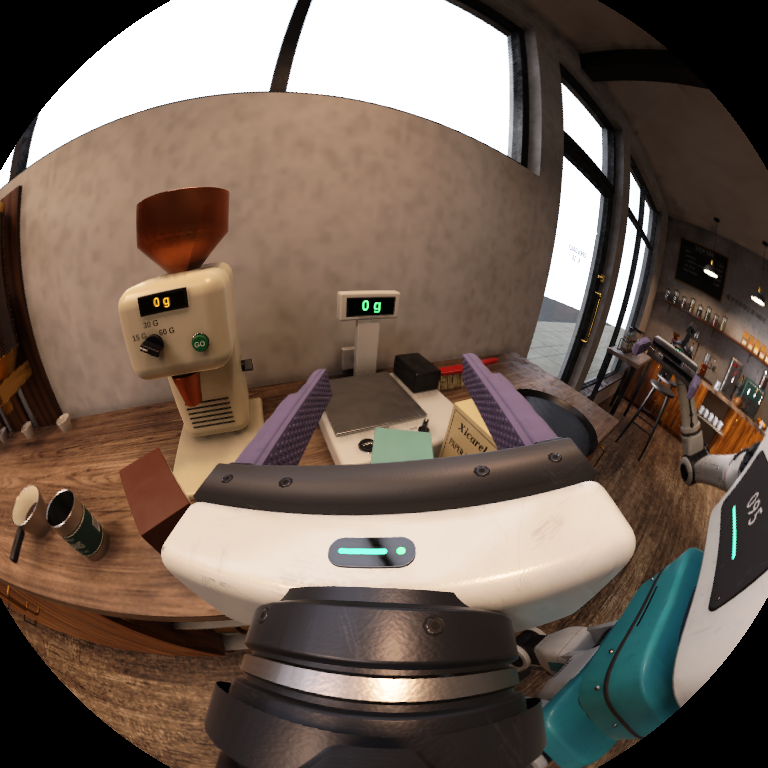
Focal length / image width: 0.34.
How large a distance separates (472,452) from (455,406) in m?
0.09

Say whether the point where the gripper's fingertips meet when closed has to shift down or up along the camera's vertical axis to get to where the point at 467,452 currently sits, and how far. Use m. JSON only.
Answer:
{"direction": "down", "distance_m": 0.129}

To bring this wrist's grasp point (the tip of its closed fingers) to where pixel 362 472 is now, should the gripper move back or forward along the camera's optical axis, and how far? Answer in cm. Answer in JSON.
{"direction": "back", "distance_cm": 13.2}

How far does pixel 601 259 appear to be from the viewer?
52.62 inches

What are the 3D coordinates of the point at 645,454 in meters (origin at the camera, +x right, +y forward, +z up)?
(2.822, 1.783, -0.761)

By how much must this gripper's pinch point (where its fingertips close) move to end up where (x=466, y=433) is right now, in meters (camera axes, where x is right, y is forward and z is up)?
(0.135, 0.233, -0.093)

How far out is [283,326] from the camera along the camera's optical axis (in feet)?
2.25

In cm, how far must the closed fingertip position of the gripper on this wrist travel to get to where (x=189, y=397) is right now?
35.2

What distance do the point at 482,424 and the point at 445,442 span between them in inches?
4.37

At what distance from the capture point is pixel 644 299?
2194mm

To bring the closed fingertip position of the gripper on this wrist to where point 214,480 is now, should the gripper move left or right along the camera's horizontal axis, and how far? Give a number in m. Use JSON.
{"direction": "left", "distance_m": 0.068}

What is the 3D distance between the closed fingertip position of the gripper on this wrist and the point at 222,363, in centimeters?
28.6

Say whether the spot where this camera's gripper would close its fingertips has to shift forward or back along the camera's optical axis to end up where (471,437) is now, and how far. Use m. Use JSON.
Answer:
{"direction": "forward", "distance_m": 0.222}

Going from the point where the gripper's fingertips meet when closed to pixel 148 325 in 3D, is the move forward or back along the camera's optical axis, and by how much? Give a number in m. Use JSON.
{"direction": "forward", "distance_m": 0.047}

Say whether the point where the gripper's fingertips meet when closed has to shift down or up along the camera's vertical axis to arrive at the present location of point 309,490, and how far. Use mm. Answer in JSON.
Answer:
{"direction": "down", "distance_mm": 38}

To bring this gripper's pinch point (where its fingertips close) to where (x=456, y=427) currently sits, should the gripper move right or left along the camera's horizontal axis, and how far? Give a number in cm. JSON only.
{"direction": "right", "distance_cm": 12.3}

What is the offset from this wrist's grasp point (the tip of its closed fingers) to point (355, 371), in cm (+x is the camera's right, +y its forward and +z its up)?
(-8.6, 50.4, 2.7)

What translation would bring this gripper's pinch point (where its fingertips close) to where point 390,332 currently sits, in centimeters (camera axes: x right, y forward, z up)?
(1.2, 63.8, 16.0)

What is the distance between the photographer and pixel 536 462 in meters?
0.07

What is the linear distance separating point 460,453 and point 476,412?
8.4cm
